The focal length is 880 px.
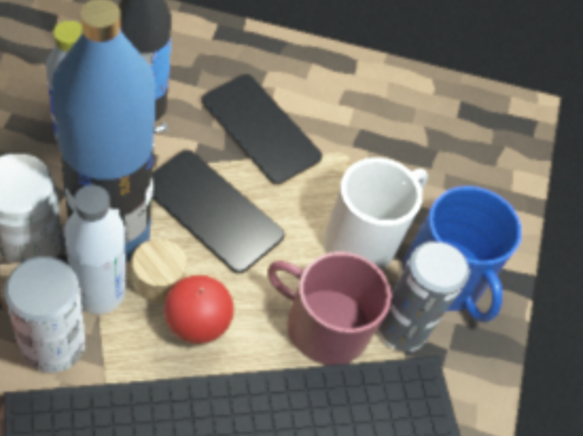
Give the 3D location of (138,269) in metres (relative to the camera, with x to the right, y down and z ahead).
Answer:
(-0.152, 0.051, 0.872)

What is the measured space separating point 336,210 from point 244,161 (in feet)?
0.498

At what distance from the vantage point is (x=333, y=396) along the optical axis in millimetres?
855

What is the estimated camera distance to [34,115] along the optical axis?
1009mm

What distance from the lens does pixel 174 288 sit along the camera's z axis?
850 millimetres

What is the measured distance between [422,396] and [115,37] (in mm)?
450

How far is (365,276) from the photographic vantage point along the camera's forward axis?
88.8 cm

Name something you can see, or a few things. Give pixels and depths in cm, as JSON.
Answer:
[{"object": "cylinder", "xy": [157, 269], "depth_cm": 87.5}, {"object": "bottle", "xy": [147, 13], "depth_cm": 89.6}]

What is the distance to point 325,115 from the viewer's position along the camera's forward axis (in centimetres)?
107.0

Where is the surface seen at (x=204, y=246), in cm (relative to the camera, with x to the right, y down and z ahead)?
(-9.2, 3.0, 94.1)

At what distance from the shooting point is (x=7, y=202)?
31.81 inches

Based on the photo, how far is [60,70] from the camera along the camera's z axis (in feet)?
2.378

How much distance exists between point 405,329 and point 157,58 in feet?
1.254

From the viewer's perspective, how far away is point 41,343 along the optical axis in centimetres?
77.8
